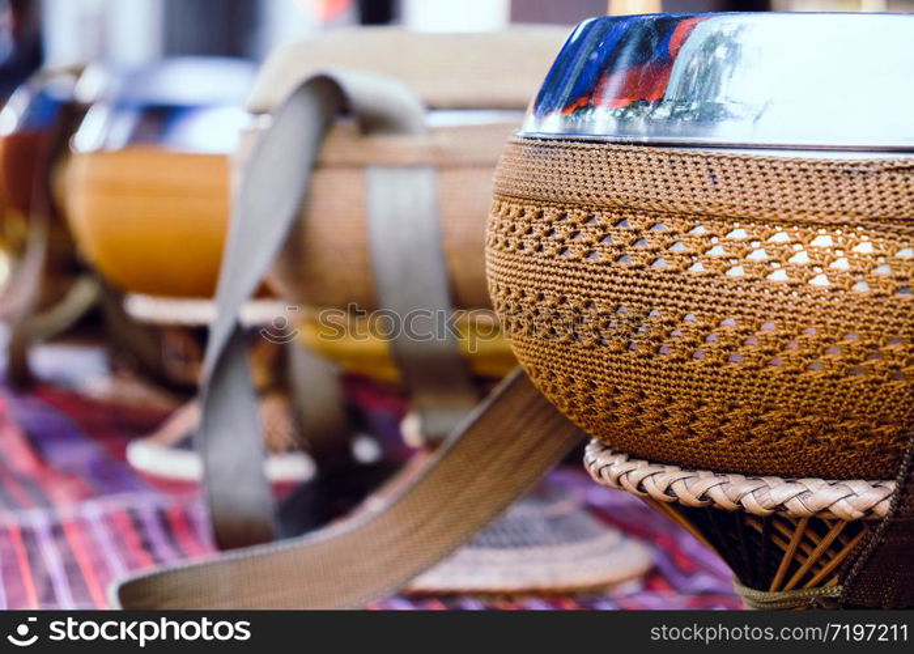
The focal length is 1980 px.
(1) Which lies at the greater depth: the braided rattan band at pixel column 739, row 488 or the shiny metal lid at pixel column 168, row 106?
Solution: The shiny metal lid
